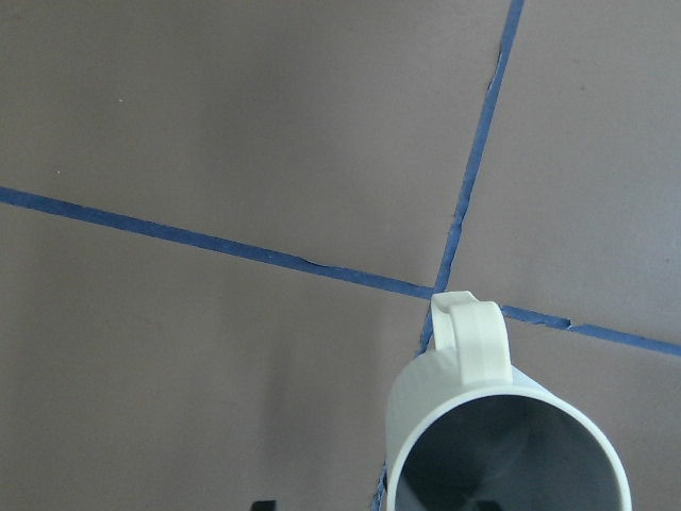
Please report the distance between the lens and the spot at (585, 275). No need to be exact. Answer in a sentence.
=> The camera is separated from the spot at (585, 275) by 414 mm.
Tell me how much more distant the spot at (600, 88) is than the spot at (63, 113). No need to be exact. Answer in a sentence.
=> Behind the spot at (63, 113), at a greater camera distance, sits the spot at (600, 88), by 74 mm.
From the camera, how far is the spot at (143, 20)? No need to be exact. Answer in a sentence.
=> The camera sees the spot at (143, 20) at a depth of 319 mm.
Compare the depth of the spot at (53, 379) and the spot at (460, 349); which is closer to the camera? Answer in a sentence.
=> Between the spot at (53, 379) and the spot at (460, 349), the one that comes first in depth is the spot at (460, 349).
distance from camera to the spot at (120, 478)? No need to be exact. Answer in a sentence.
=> The picture puts the spot at (120, 478) at a depth of 361 mm.
